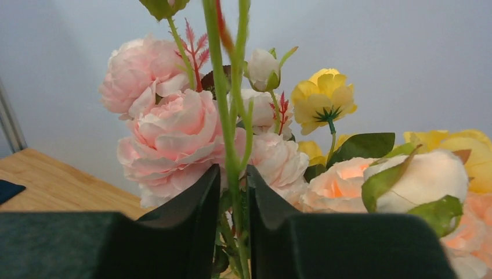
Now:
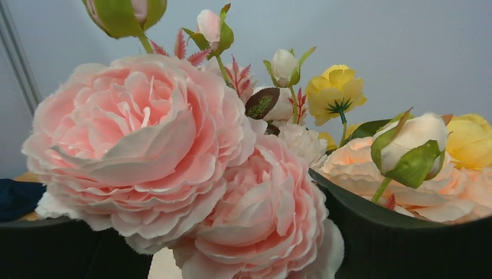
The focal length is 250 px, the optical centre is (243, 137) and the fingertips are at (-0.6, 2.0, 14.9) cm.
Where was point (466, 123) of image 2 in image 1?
[469, 141]
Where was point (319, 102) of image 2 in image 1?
[306, 109]
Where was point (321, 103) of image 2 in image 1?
[308, 110]
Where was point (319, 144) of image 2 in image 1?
[298, 158]
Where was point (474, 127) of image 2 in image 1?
[478, 145]
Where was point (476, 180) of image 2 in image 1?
[486, 214]
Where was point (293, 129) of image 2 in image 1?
[269, 138]
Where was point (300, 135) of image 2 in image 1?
[275, 144]
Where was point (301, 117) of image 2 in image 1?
[285, 124]
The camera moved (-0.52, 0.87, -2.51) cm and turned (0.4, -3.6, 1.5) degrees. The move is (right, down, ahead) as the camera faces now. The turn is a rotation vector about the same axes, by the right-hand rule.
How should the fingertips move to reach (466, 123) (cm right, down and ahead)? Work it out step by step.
In image 1: (469, 141)
Lens distortion: small
Corrected for the turn = (469, 141) rotated by (-0.4, 3.6, -1.5) degrees = (499, 137)
Parallax in x = 499 − 466 = 33 px
Pixels from centre = 499 − 243 = 256 px
Depth = (focal length × move right − pixels from centre × move ahead) / parallax = (250 × (-0.52) − 256 × (-2.51)) / 33 = (-130 − (-642.56)) / 33 = 512.56 / 33 = 15.5 cm
Right of the camera ≈ 14.0 cm
Down from the camera ≈ -0.9 cm
From the fingertips = (right, down, depth) − fingertips = (14.0, -0.9, 15.5) − (-0.6, 2.0, 14.9) = (14.6, -2.9, 0.6) cm
Between the fingers? no
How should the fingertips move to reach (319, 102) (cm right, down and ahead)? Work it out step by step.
In image 1: (306, 109)
Lens distortion: small
Corrected for the turn = (306, 109) rotated by (-0.4, 3.6, -1.5) degrees = (322, 108)
Parallax in y = 108 − 102 = 6 px, too small to triangulate
Estimated depth ≈ 22.3 cm
Right of the camera = (x − centre x) × depth / focal length = (319 − 243) × 22.3 / 250 = 6.8 cm
Down from the camera = (y − centre y) × depth / focal length = (102 − 137) × 22.3 / 250 = -3.1 cm
From the fingertips = (right, down, depth) − fingertips = (6.8, -3.1, 22.3) − (-0.6, 2.0, 14.9) = (7.4, -5.1, 7.4) cm
Between the fingers? no
